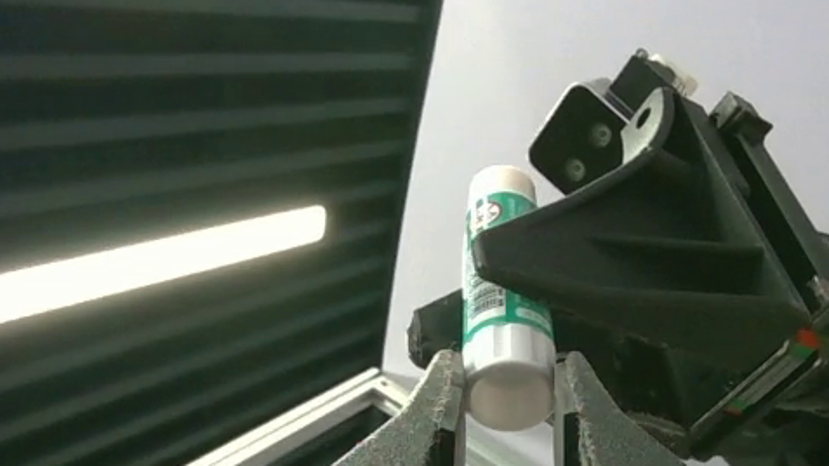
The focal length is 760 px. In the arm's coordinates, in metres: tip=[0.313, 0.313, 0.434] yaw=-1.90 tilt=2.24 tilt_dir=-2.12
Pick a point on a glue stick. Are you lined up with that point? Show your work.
Glue stick: pixel (508, 350)
Where the gripper would land if it went straight down: (511, 420)
Offset right in the image ≈ 0.003 m
Offset up in the image ≈ -0.015 m (as if seen from straight overhead; perspective puts the point's pixel above the landing spot)
Image right, in the arm's axes = (cos(yaw), sin(yaw)) = (cos(-1.90), sin(-1.90)) = (-0.323, -0.946)
Image up, in the arm's axes = (-sin(yaw), cos(yaw)) = (0.946, -0.323)
Move = offset right × image right + offset up × image up = 0.003 × (-0.323, -0.946) + (-0.015) × (0.946, -0.323) = (-0.015, 0.002) m
New position = tip + move = (0.313, 0.313) + (-0.015, 0.002) = (0.298, 0.315) m
Length of the move = √((-0.015)² + 0.002²) = 0.015 m
Lined up (within 0.02 m)? 0.015 < 0.02, so yes
